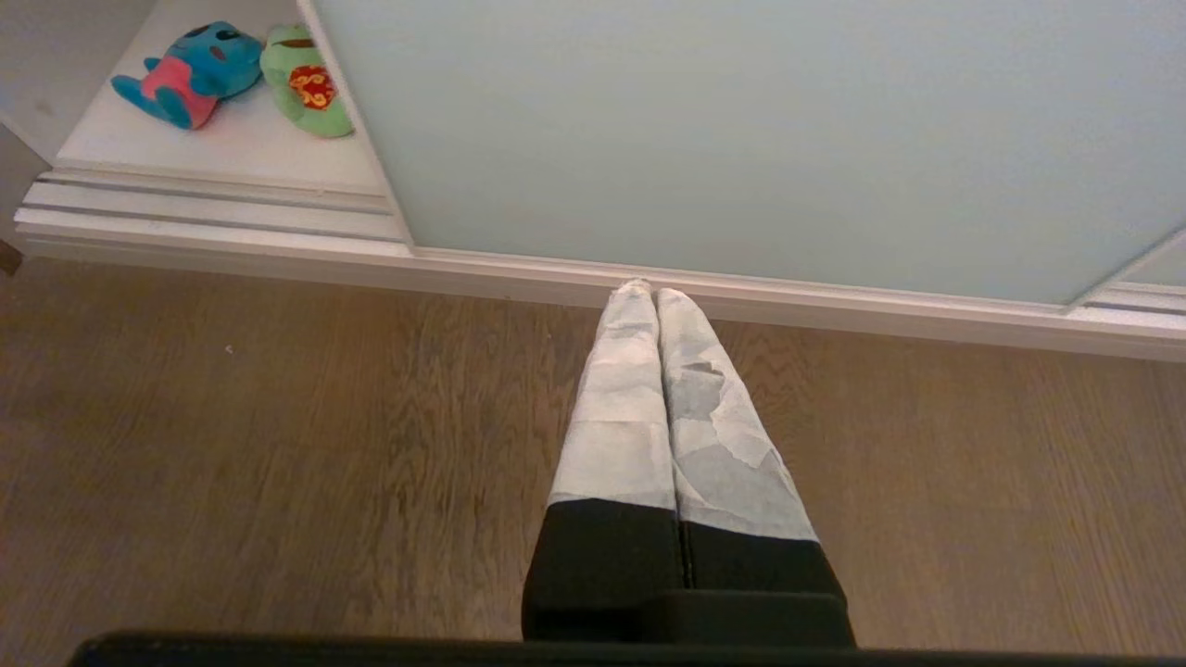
(1) What's the span of the blue plush toy located at (208, 68) along its longest direction?
A: 0.169 meters B: 0.332 meters
Solution: A: 0.169 meters
(2) How far is the blue plush toy located at (208, 68) from where the picture was taken?
A: 0.753 meters B: 1.244 meters
Solution: A: 0.753 meters
